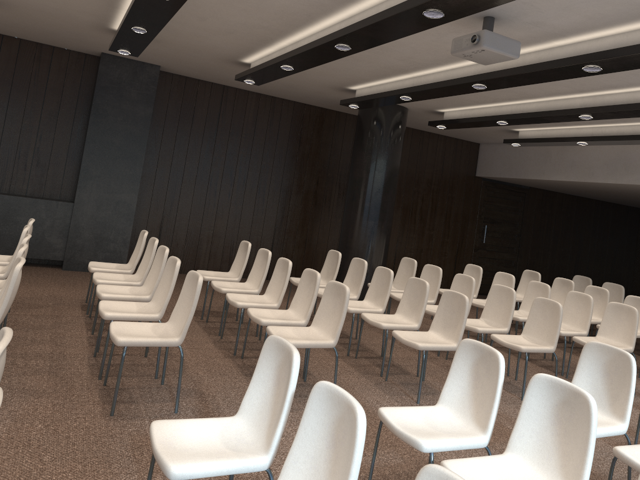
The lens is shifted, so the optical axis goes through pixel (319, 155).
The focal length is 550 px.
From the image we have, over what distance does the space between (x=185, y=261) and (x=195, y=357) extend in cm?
413

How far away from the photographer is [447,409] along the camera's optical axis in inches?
124

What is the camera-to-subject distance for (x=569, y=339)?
7.92m

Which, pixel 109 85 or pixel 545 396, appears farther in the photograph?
pixel 109 85

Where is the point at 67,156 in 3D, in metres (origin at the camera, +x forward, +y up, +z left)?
(8.11, -0.02, 3.74)

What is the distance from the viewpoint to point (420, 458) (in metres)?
3.56

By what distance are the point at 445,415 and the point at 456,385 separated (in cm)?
18

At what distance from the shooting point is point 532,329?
5598mm

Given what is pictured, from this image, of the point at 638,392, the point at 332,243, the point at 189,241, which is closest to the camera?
the point at 638,392

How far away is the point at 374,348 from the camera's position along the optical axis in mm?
6082

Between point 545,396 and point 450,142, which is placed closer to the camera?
point 545,396

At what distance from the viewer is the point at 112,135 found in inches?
315

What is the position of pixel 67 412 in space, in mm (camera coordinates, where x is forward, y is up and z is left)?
(3464, -1624, 1595)

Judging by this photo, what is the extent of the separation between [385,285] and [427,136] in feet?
17.7

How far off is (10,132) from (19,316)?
3.45 metres

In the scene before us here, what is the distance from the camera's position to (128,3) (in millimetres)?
5340

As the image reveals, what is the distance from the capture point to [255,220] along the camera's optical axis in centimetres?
937

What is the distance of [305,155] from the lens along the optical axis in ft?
32.1

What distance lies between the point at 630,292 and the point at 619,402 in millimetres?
11932

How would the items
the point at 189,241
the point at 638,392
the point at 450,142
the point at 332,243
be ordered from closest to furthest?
the point at 638,392 → the point at 189,241 → the point at 332,243 → the point at 450,142

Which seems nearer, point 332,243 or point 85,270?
point 85,270

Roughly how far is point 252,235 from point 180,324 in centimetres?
538

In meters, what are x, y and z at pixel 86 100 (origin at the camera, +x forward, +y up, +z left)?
(8.20, 0.82, 3.50)
